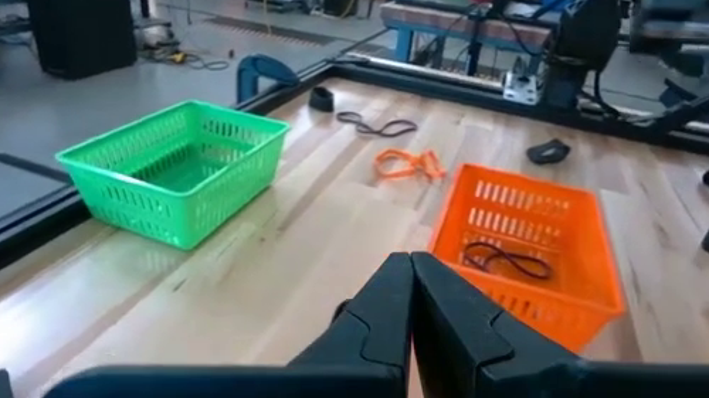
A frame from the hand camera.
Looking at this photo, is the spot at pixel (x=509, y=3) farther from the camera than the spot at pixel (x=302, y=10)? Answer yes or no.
No
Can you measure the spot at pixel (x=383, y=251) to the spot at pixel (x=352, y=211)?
About 0.060 meters
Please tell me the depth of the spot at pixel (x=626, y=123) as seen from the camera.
About 0.647 meters
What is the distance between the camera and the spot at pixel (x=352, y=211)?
About 0.407 meters
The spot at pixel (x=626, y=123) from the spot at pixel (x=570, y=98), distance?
About 0.085 meters
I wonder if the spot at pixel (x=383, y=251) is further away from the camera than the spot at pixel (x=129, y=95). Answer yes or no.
No
